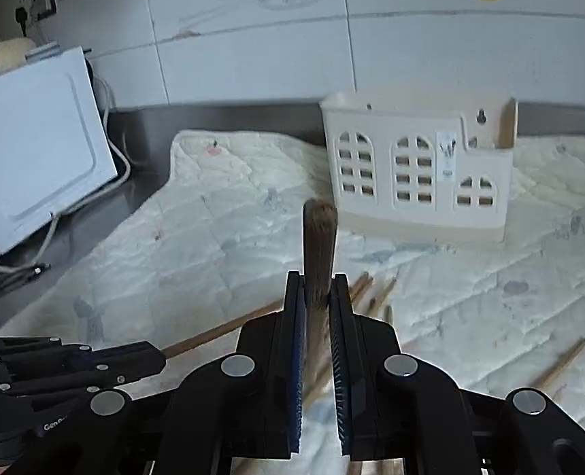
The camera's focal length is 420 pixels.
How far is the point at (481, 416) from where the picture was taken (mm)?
Looks like 73 mm.
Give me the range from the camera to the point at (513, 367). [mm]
Maybe 272 mm.
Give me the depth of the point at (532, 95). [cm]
Close to 41.8 cm.
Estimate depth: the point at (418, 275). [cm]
38.3 cm.
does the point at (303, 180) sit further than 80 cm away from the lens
no
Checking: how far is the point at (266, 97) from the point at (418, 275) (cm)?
I get 34.6 cm.
